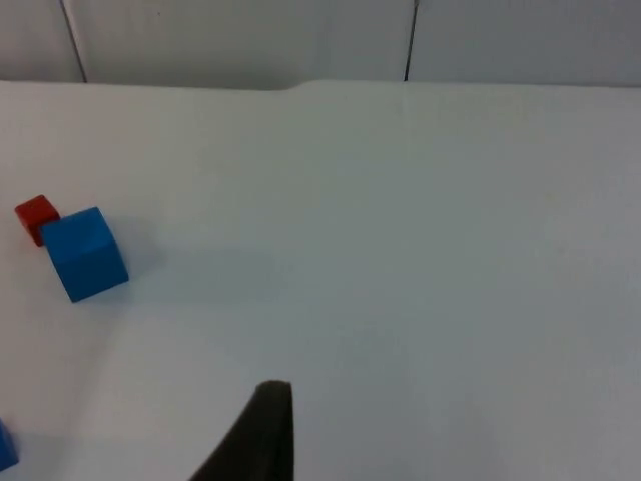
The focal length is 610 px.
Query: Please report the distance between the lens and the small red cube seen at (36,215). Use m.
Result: 0.544 m
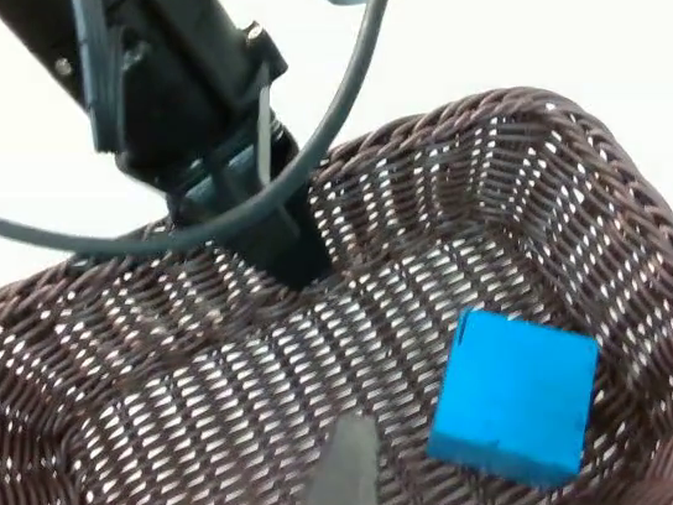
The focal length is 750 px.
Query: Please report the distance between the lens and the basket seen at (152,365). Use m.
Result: 0.407 m
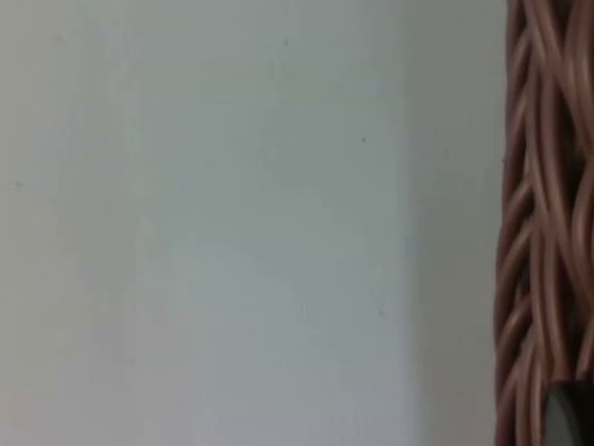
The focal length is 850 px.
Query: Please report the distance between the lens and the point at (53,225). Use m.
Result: 0.240 m
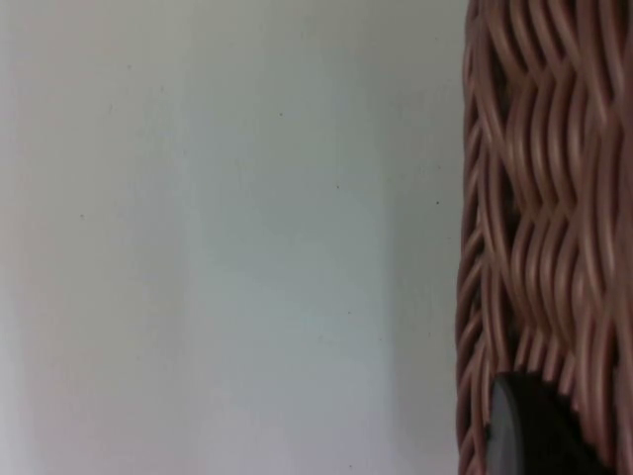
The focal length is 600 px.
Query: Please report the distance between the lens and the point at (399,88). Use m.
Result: 0.285 m
